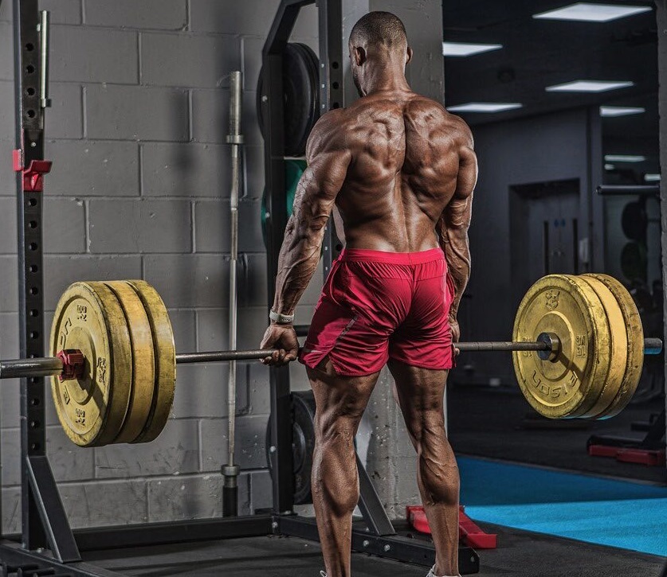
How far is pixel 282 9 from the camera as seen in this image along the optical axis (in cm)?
384

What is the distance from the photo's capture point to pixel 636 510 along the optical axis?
445 cm

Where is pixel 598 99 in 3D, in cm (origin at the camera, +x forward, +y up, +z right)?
(1045, 176, 247)

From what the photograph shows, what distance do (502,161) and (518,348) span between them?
27.3 feet

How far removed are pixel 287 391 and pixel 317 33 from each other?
4.69 ft

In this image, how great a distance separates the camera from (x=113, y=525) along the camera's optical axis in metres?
3.93

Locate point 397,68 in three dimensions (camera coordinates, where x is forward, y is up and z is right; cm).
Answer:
(282, 56, 16)

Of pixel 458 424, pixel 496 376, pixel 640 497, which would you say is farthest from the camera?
pixel 496 376

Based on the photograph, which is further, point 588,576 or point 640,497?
point 640,497

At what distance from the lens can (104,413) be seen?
2713 millimetres

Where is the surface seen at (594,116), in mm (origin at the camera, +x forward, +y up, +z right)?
(10508, 1611, 2439)

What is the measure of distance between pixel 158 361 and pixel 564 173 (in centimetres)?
842

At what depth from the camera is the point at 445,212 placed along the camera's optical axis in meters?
2.97

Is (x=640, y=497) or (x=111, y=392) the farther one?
(x=640, y=497)

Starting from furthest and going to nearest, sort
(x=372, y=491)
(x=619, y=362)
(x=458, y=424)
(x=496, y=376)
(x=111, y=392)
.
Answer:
(x=496, y=376)
(x=458, y=424)
(x=372, y=491)
(x=619, y=362)
(x=111, y=392)

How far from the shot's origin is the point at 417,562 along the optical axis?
3.40m

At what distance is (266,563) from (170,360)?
1075 millimetres

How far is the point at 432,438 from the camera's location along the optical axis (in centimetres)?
287

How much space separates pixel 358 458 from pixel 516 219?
7898 millimetres

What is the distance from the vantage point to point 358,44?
2.83m

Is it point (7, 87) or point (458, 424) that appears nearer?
point (7, 87)

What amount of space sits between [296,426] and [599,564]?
3.99 feet

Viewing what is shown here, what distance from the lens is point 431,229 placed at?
9.26 feet
